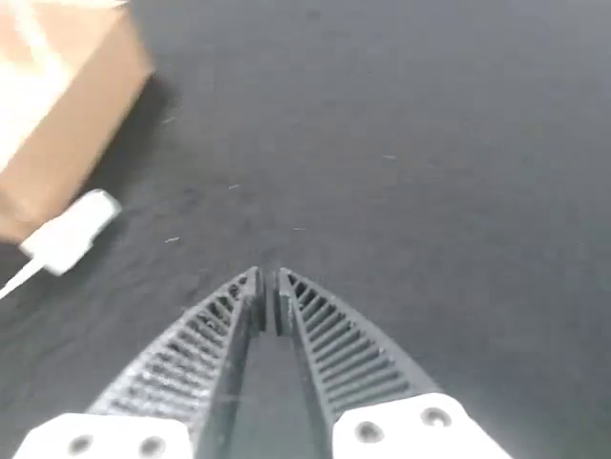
The spot at (x=581, y=430) lies at roughly 0.171 m from the camera.
The camera is separated from the spot at (x=98, y=214) by 0.226 m.
The image puts the spot at (x=193, y=99) at a depth of 0.283 m.
